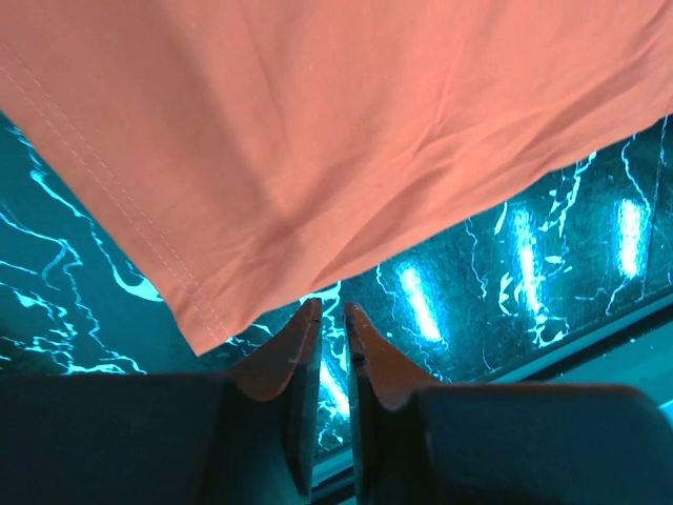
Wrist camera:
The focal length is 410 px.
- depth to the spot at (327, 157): 0.175 meters
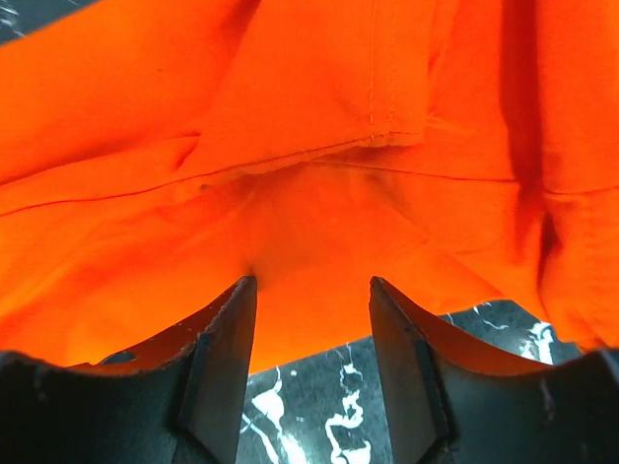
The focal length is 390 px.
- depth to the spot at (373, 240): 0.163 meters
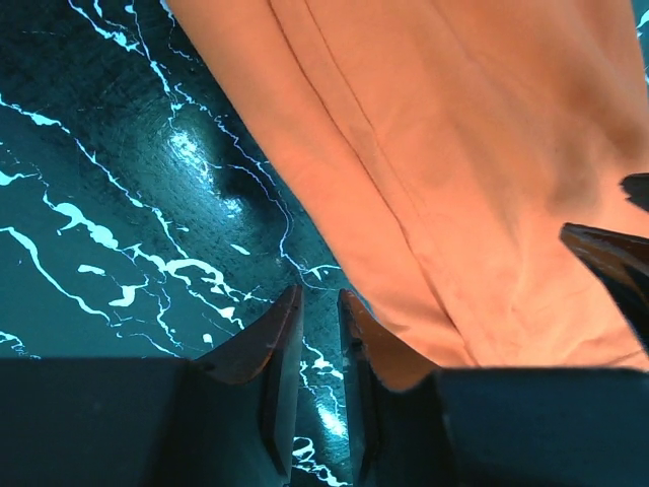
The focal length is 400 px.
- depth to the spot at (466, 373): 0.034 meters
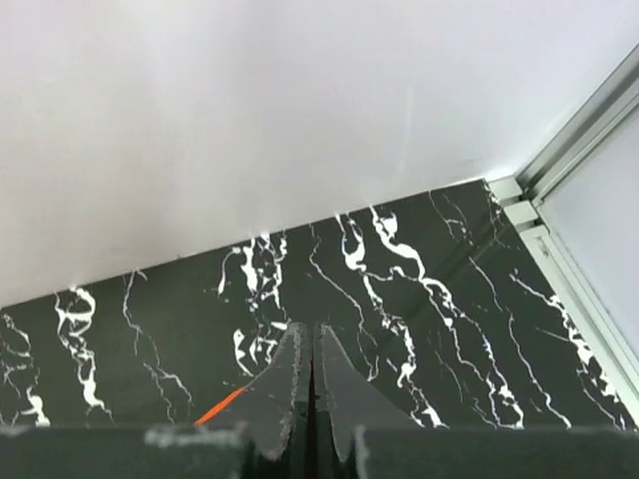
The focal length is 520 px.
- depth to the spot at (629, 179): 0.453 meters
